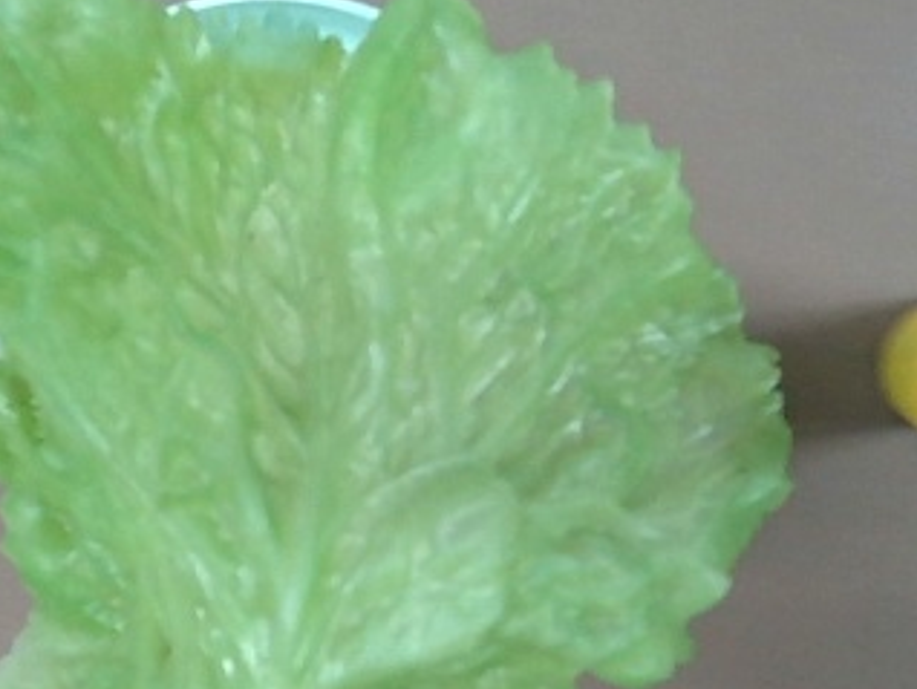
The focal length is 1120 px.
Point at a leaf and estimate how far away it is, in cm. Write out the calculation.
Location: (335, 390)
Edges: (13, 564), (610, 91)
Apparent size = sqrt((610 - 13)**2 + (564 - 91)**2) = 762 px
True size ~ 9.8 cm
Depth = focal length * true size / apparent size = 1120 * 9.8 / 762 = 14.4 cm
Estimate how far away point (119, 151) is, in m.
0.129
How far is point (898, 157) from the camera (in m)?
0.370
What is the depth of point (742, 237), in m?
0.383
